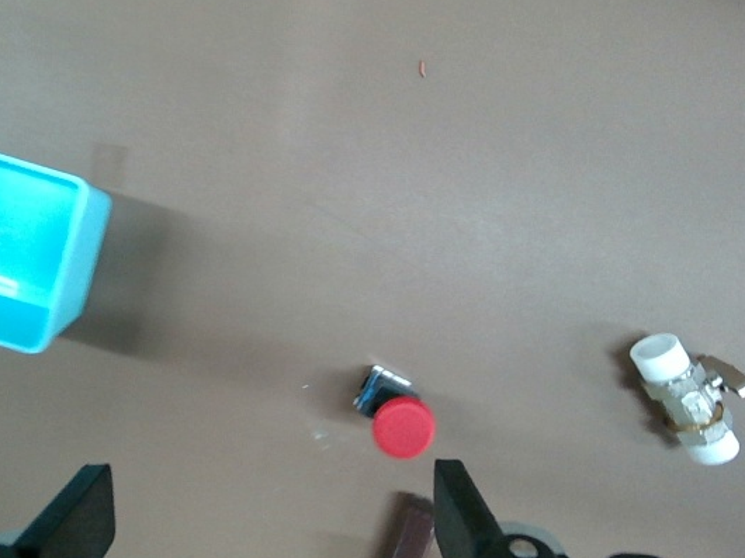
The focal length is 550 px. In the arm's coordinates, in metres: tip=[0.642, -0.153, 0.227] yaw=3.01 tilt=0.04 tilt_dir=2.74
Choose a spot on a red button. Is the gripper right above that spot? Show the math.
Red button: at (404, 427)
Spot straight below the gripper: (283, 322)
Offset right in the image ~ 0.074 m
Offset up in the image ~ -0.055 m
Image right, in the arm's axes = (cos(yaw), sin(yaw)) = (cos(3.01), sin(3.01)) = (-0.991, 0.131)
Image up, in the arm's axes = (-sin(yaw), cos(yaw)) = (-0.131, -0.991)
Move = offset right * image right + offset up * image up = 0.074 * (-0.991, 0.131) + (-0.055) * (-0.131, -0.991) = (-0.066, 0.064) m
Goal = tip + move = (0.642, -0.153) + (-0.066, 0.064) = (0.576, -0.089) m
Distance to move = sqrt((-0.066)**2 + 0.064**2) = 0.092 m
Lined up (within 0.02 m)? 0.092 >= 0.02, so no
